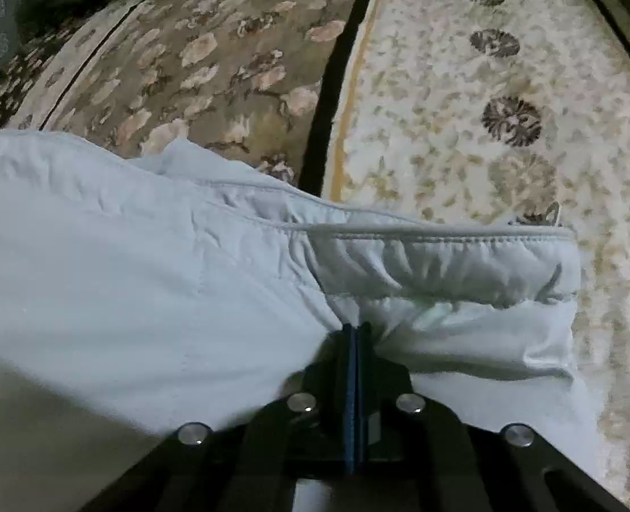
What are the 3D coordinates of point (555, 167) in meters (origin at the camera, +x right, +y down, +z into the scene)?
(0.159, -0.059, 0.189)

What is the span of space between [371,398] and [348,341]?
0.033 m

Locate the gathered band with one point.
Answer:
[445,261]

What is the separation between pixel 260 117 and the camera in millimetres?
246

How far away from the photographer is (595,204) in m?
0.171

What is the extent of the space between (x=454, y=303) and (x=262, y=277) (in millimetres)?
78

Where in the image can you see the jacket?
(128, 281)

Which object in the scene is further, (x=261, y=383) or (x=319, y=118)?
(x=319, y=118)

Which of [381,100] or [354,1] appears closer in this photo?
[381,100]

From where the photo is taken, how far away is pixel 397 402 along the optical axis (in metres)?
0.082

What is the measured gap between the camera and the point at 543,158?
194mm

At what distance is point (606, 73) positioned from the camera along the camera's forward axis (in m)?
0.202

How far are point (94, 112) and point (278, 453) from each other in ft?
1.325

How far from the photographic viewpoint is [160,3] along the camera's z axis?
42.5 cm

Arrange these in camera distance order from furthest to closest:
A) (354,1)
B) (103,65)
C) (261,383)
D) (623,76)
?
1. (103,65)
2. (354,1)
3. (623,76)
4. (261,383)

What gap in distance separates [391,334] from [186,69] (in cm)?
31.3

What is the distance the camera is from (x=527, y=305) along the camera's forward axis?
0.117 m

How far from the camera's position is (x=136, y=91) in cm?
30.4

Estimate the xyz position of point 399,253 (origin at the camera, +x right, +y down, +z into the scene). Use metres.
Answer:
(0.032, -0.001, 0.130)
